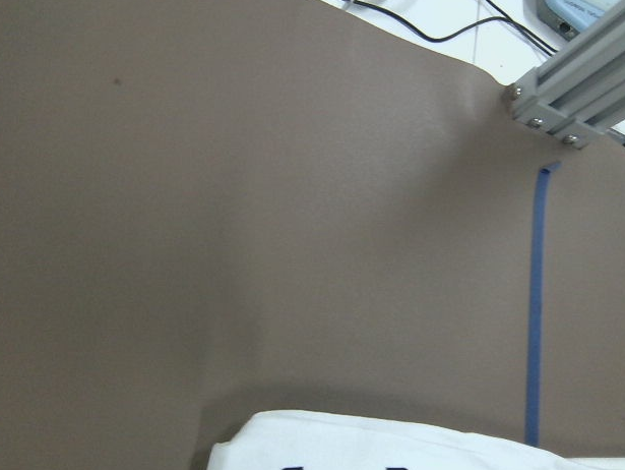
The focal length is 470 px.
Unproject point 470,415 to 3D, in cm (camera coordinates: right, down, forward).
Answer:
(8.7, 9.9, 25.8)

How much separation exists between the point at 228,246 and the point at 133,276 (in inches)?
1.87

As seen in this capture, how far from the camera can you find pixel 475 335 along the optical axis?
0.277 meters

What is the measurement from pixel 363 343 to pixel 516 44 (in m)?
0.464

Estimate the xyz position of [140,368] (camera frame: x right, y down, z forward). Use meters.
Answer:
(-0.076, 0.059, 0.209)

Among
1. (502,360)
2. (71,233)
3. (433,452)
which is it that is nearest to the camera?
(71,233)

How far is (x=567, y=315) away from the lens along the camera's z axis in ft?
1.006

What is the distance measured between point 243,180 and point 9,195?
0.109m

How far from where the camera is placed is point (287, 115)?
281mm

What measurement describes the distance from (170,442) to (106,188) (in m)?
0.121

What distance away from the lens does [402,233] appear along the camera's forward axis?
0.926 ft

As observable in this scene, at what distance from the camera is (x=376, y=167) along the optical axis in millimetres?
291

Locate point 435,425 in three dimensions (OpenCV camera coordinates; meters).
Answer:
(0.065, 0.101, 0.249)

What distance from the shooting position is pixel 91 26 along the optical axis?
0.254 m

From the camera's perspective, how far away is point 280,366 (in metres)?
0.231

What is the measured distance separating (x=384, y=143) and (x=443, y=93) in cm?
7.0

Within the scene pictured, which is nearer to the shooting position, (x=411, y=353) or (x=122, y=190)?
(x=122, y=190)

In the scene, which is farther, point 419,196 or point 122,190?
point 419,196

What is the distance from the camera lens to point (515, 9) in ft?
1.891

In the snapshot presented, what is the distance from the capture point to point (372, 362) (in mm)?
249

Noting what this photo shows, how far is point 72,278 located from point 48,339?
0.028 metres

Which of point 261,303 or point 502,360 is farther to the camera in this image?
point 502,360

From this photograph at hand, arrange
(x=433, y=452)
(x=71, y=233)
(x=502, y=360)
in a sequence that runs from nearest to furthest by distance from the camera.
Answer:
(x=71, y=233) → (x=433, y=452) → (x=502, y=360)
